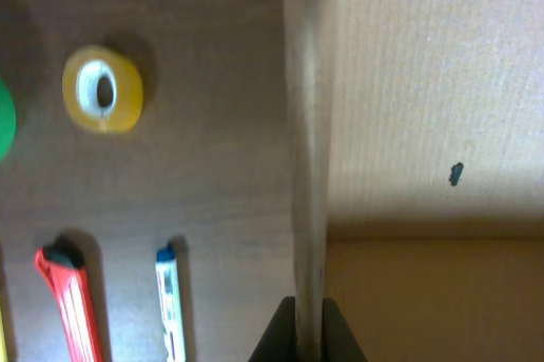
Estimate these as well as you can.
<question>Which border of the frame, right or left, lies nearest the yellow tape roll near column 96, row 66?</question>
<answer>left</answer>
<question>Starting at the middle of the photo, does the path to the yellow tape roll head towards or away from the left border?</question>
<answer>towards</answer>
